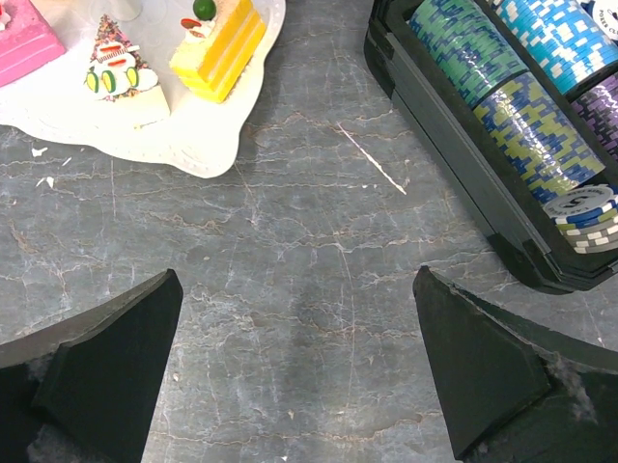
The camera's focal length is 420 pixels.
**If the image were flipped top to bottom before planning, on which side, left or right, would the yellow cake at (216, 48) appear?**
left

**Scanning the image from right to left, would you reach the yellow cake after or before the gripper?**
after

